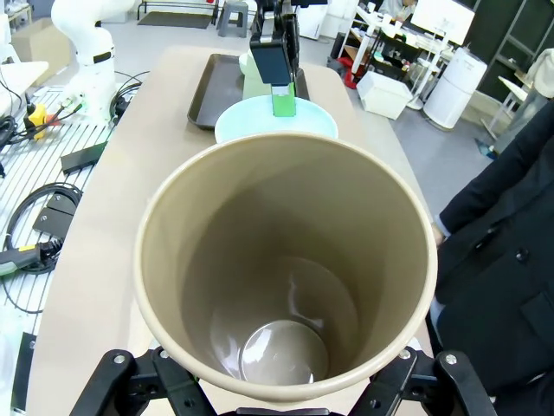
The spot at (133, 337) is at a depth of 35.9 cm.
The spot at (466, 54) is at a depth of 223.9 cm.
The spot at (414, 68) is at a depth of 289.5 cm.
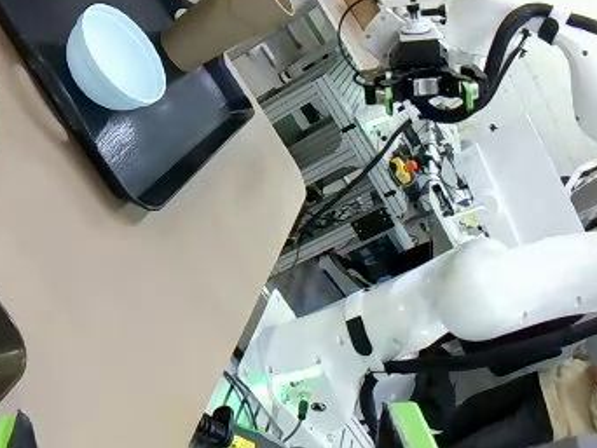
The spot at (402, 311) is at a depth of 87.0 cm.
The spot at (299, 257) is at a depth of 262.5 cm.
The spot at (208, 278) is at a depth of 65.6 cm.
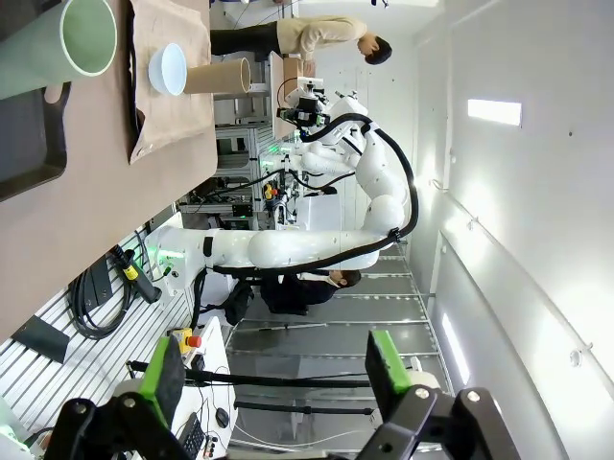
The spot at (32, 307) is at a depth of 35.6 cm.
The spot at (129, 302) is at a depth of 81.1 cm.
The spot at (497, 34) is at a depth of 229.8 cm.
